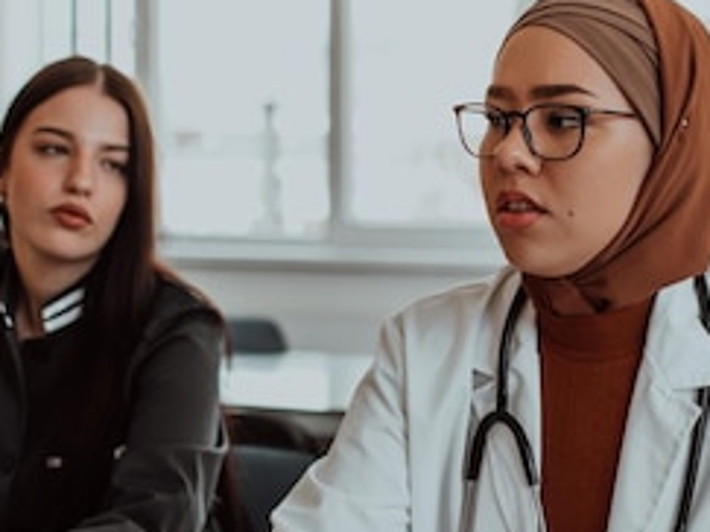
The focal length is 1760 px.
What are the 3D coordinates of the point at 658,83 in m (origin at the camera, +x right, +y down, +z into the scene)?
(0.28, -0.17, 1.59)

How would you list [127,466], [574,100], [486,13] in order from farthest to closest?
[486,13], [127,466], [574,100]

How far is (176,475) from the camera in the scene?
211 centimetres

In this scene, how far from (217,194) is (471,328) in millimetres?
5579

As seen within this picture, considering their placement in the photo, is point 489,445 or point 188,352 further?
point 188,352

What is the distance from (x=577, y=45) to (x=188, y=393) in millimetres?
842

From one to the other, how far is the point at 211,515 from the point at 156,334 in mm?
243

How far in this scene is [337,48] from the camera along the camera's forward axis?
6.79 metres

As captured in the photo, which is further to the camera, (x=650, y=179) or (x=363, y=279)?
(x=363, y=279)

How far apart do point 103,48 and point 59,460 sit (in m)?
5.47

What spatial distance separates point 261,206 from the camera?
7.09 m

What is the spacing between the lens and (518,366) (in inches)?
65.3

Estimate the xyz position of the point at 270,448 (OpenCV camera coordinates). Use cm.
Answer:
(-12, 26, 256)

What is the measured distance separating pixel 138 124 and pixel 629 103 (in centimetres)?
98

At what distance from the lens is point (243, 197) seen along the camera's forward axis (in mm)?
7147

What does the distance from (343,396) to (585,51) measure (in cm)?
210

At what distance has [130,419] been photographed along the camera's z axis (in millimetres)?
2275

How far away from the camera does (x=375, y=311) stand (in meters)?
6.49

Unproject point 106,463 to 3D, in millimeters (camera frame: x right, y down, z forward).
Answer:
(-318, 254, 2298)

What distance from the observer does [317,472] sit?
5.46ft

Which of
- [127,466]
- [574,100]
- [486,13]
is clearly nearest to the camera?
[574,100]

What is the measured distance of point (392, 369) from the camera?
5.59 ft

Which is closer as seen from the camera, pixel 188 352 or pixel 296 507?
pixel 296 507
